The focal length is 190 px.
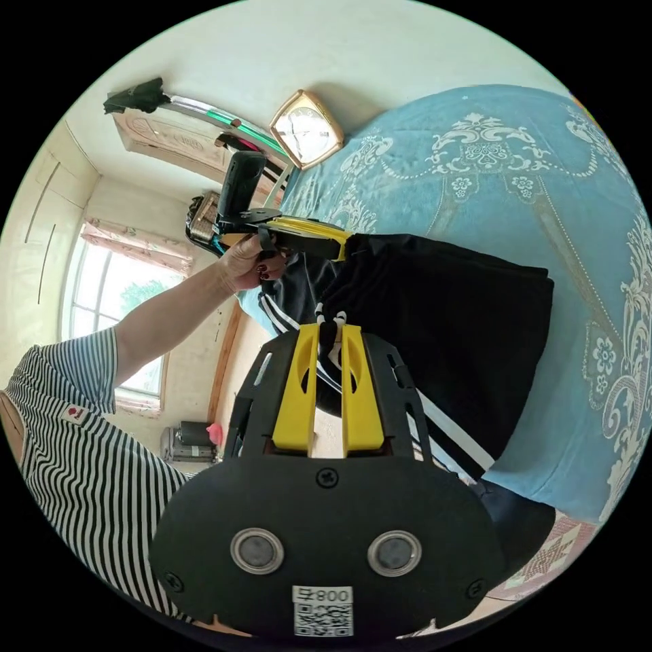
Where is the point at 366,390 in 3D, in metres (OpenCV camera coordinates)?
(0.016, 0.025, 0.078)

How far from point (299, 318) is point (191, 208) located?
202.0cm

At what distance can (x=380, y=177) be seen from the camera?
13.60 inches

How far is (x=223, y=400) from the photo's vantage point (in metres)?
2.60

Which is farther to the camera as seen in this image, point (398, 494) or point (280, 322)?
point (280, 322)

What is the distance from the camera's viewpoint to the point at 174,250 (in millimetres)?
1805

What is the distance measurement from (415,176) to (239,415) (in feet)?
1.44

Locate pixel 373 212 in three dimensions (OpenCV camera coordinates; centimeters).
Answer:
(9.2, -24.1, 33.8)

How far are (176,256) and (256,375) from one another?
2.75 meters

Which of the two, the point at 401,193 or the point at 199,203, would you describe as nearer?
the point at 401,193

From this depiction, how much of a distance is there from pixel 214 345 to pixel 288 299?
8.863ft

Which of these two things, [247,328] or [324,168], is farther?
[247,328]

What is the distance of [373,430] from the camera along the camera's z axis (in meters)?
0.06

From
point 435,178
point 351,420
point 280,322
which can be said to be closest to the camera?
point 351,420

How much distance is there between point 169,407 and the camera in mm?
2211

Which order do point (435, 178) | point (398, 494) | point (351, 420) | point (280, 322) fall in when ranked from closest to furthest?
point (398, 494) < point (351, 420) < point (435, 178) < point (280, 322)

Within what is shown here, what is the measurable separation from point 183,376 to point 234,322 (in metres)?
1.17

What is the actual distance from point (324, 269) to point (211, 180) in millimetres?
1834

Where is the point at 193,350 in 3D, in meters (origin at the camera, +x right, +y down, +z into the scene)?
(-1.958, 0.264, 2.386)

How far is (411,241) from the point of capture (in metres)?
0.22

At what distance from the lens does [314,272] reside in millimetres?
364

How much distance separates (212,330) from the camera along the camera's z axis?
98.23 inches

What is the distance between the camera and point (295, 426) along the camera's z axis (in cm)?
6.4
